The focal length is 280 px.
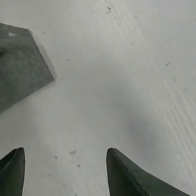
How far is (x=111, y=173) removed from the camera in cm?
13.8

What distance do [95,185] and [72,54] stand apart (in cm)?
14.3

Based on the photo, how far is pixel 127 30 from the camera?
295 millimetres

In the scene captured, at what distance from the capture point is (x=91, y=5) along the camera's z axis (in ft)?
1.00

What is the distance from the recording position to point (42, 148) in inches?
11.89

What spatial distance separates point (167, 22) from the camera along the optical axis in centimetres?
28.8

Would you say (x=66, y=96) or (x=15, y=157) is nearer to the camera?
(x=15, y=157)

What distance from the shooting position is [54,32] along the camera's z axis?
0.31 meters

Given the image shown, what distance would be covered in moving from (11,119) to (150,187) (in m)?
0.25

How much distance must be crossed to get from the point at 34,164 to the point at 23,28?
15.8 centimetres

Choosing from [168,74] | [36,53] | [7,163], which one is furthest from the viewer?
[36,53]

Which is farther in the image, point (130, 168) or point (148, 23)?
point (148, 23)

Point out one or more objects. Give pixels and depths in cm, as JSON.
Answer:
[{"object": "underwear", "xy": [3, 74], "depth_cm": 31.6}]

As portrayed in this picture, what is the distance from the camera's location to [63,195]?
0.29m

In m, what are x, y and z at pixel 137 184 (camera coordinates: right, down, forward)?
(0.013, 0.030, 0.095)

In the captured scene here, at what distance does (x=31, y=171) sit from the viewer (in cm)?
30.3

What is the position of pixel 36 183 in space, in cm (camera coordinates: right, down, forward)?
(-6.9, 9.5, 30.0)

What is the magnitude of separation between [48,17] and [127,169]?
0.803 feet
